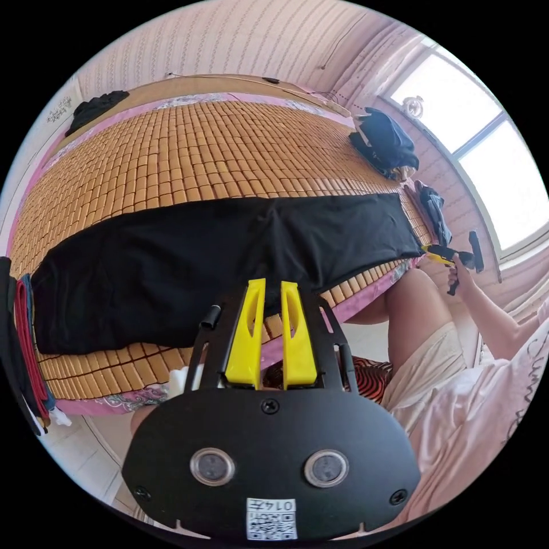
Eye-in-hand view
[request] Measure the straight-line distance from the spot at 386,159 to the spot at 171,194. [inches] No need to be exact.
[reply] Around 33 in, point to point.
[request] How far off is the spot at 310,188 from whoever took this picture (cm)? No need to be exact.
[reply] The camera is 38 cm from the spot at 310,188.
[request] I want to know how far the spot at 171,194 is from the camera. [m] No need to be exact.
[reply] It's 0.25 m away.
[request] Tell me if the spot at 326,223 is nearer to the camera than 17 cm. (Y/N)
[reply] N
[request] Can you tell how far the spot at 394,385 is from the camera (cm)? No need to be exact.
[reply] Looks like 28 cm.
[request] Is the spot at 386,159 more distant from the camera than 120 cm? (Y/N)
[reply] N
